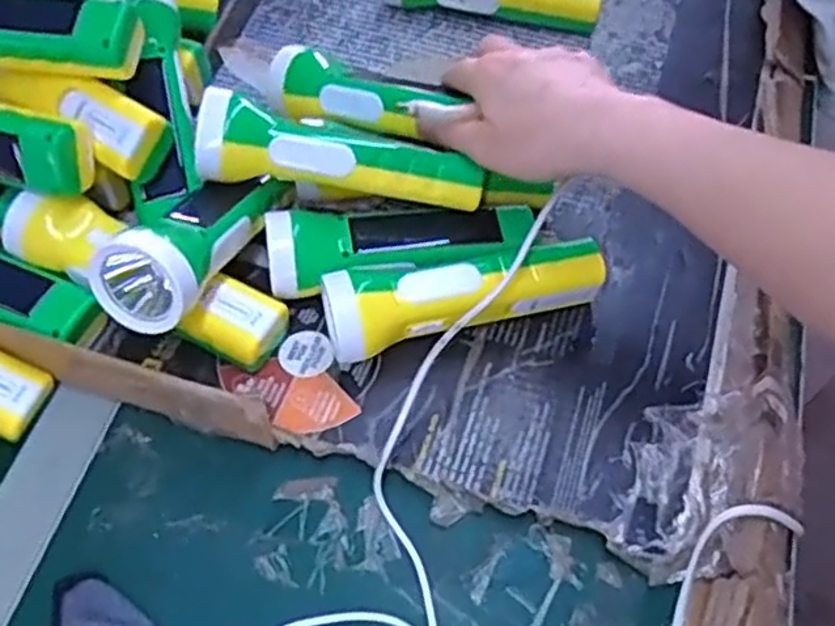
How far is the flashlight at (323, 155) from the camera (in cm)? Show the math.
Edges: (195, 138), (486, 172)
True size ≈ 17.1 cm
Size in pixels = √((486 − 195)² + (172 − 138)²) = 293 px
Focal length ≈ 820 px
Depth = focal length × true size / size in pixels = 820 × 17.1 / 293 = 47.9 cm
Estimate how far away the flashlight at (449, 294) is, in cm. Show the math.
Edges: (326, 321), (603, 253)
True size ≈ 17.0 cm
Size in pixels = √((603 − 326)² + (321 − 253)²) = 285 px
Depth = focal length × true size / size in pixels = 820 × 17.0 / 285 = 48.9 cm
